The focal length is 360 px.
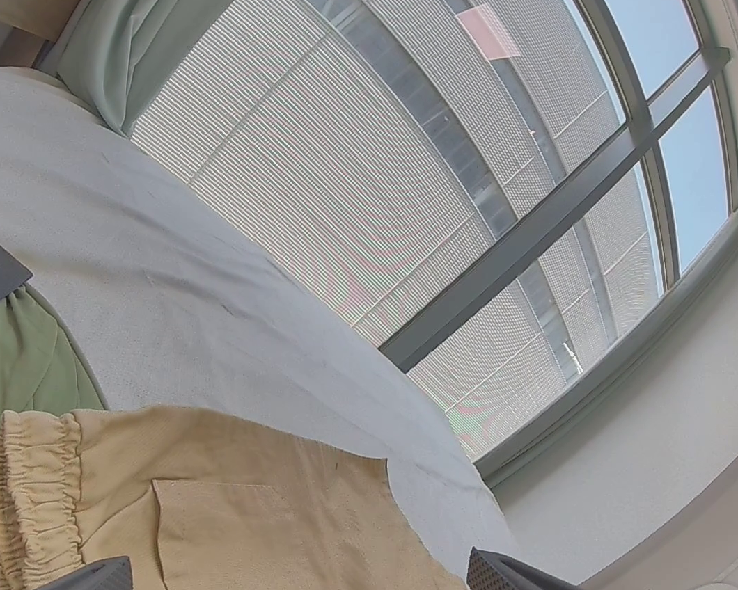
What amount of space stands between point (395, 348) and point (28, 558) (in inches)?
60.57

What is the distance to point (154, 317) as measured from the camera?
33.1 centimetres

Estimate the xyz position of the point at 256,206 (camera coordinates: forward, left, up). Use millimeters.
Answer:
(1171, 361, 302)

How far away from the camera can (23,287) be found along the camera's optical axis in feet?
0.564

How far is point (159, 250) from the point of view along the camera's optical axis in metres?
0.455

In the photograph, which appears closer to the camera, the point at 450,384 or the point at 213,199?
the point at 213,199

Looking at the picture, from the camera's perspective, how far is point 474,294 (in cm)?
151.4

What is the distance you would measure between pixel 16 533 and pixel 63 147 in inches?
23.83

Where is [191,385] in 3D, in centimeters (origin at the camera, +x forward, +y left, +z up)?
(30.1, 16.4, -8.1)

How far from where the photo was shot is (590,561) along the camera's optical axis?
1.413 m

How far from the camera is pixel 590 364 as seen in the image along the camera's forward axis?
6.589 feet

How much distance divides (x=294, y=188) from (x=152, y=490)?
1154 mm

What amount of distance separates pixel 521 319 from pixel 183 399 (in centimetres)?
170.9

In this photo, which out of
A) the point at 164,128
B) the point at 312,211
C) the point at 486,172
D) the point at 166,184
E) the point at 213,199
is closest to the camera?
the point at 166,184

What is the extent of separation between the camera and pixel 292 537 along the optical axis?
8.56 inches

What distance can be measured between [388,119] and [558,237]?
2.760ft

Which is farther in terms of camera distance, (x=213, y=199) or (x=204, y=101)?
(x=213, y=199)

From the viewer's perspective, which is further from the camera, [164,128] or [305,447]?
[164,128]

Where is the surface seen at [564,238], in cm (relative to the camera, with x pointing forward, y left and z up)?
(162.5, -89.0, 28.3)

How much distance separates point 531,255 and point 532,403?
3.142ft

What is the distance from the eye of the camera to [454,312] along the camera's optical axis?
4.987ft

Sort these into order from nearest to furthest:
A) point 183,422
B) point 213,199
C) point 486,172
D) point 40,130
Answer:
point 183,422 < point 40,130 < point 213,199 < point 486,172

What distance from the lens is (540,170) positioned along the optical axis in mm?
1548
